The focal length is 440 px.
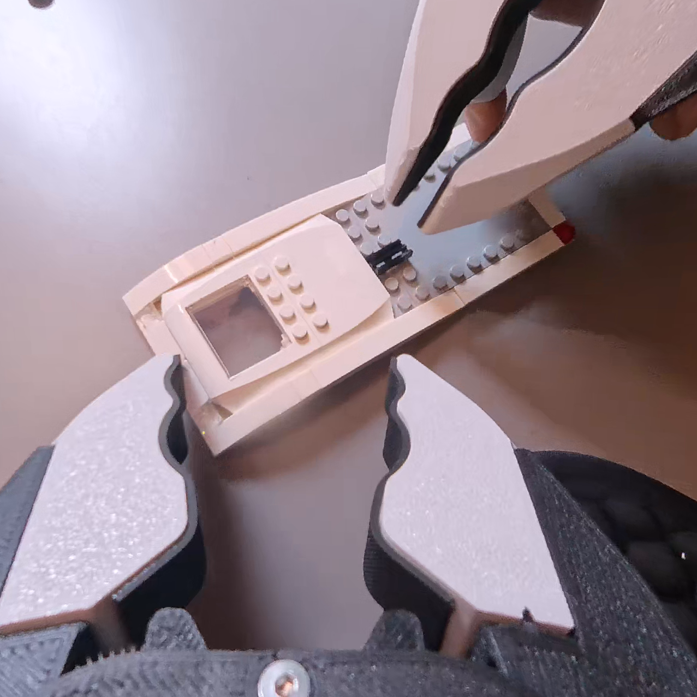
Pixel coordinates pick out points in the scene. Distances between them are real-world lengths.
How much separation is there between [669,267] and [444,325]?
0.100 meters

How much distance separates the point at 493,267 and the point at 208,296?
0.108 metres

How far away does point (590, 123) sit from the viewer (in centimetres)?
12.2

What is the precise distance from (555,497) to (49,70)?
0.232 meters

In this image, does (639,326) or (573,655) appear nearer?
(573,655)

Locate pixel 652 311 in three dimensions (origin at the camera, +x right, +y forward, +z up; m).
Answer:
(0.116, 0.194, 0.012)

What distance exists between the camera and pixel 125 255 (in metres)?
0.156

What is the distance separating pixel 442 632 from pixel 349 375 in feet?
0.315

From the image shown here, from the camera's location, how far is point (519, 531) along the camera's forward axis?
0.076 metres

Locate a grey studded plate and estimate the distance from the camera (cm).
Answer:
(472,255), 18.1 cm

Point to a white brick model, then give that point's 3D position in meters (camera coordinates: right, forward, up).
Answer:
[302, 294], at (-0.017, 0.152, 0.017)

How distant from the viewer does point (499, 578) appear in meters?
0.067

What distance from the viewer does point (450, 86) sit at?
13.3 cm

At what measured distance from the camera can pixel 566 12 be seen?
0.165 m

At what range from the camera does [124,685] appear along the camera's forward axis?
1.70 inches

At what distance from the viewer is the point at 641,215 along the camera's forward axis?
0.687ft

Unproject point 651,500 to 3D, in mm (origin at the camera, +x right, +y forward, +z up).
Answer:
(91, 146, -48)

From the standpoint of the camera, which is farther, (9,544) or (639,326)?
(639,326)
